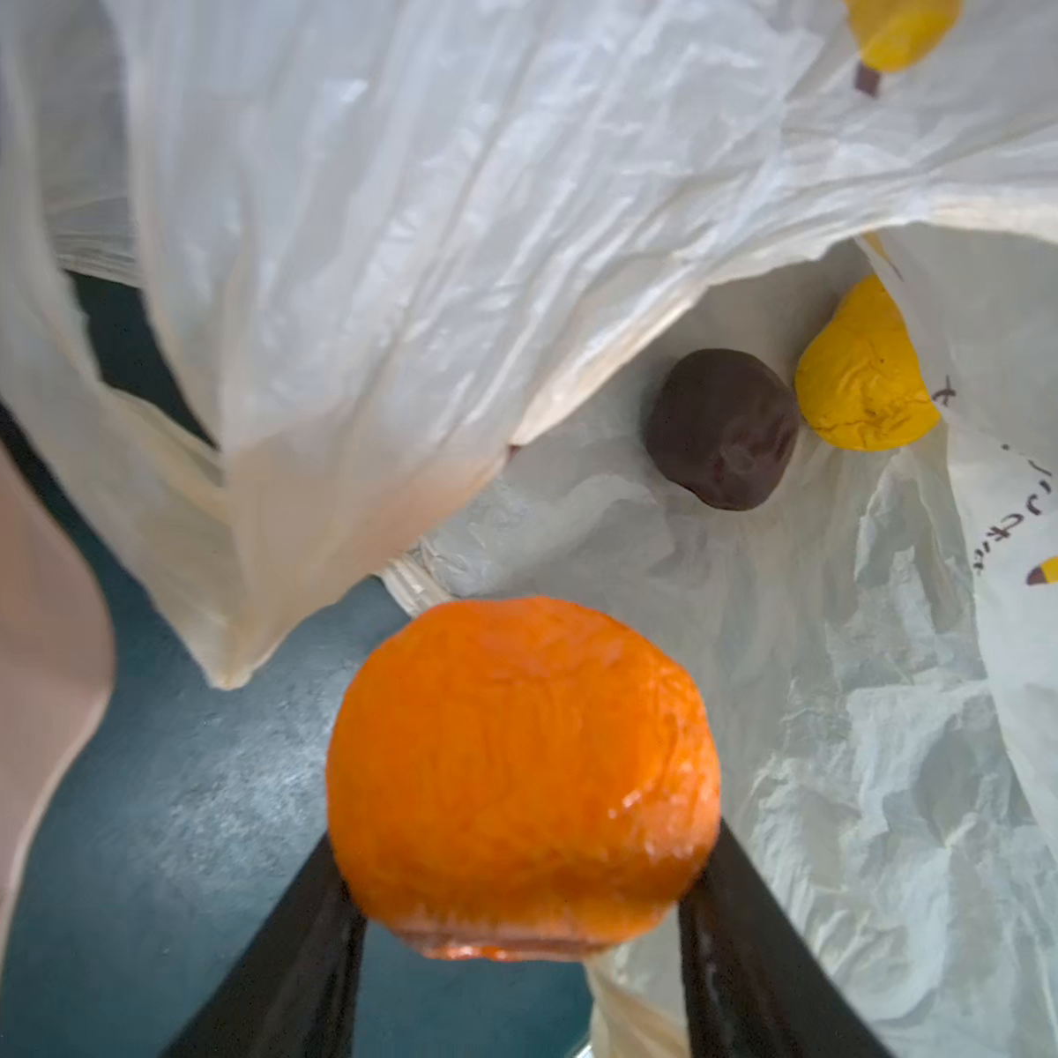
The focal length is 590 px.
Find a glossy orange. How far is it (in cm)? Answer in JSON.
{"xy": [525, 773], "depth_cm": 7.7}
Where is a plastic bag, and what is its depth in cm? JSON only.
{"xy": [413, 207], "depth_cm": 8.3}
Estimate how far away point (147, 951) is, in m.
0.187
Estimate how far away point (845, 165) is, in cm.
9.1
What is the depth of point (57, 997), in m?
0.176
